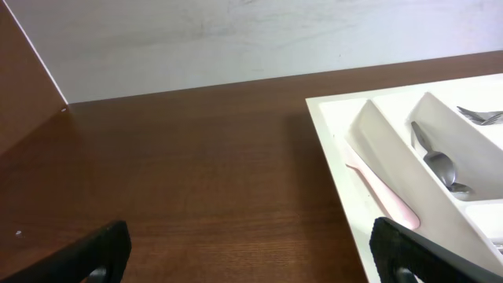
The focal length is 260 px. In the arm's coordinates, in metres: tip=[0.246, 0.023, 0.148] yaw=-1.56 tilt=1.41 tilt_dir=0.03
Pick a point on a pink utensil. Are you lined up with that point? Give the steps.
Pink utensil: pixel (398, 211)
Spot straight below the gripper: below the image
Gap right in the image ≈ 0.136 m
Gap up in the image ≈ 0.120 m
Image right, in the arm's axes = (cos(yaw), sin(yaw)) = (cos(-1.56), sin(-1.56)) = (0.011, -1.000)
Image up, in the arm's axes = (-sin(yaw), cos(yaw)) = (1.000, 0.011)
Move = gap right * image right + gap up * image up = 0.136 * (0.011, -1.000) + 0.120 * (1.000, 0.011) = (0.121, -0.135) m
Goal = tip + move = (0.246, 0.023) + (0.121, -0.135) = (0.367, -0.112) m
Distance to move = sqrt(0.121^2 + (-0.135)^2) = 0.181 m
Lined up (within 0.02 m)? 0.181 >= 0.02, so no
